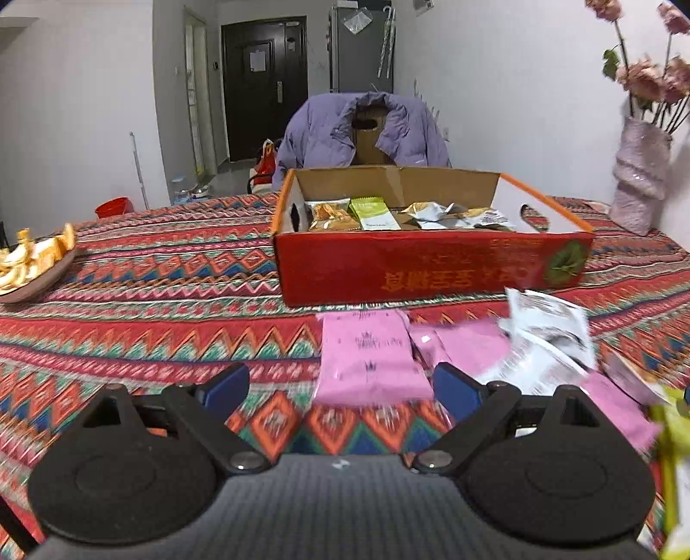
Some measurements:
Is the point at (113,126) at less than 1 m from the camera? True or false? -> false
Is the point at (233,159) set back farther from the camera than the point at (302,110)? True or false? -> true
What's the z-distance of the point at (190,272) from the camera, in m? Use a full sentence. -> Relative to the camera, the point at (190,272) sits at a depth of 0.33 m.
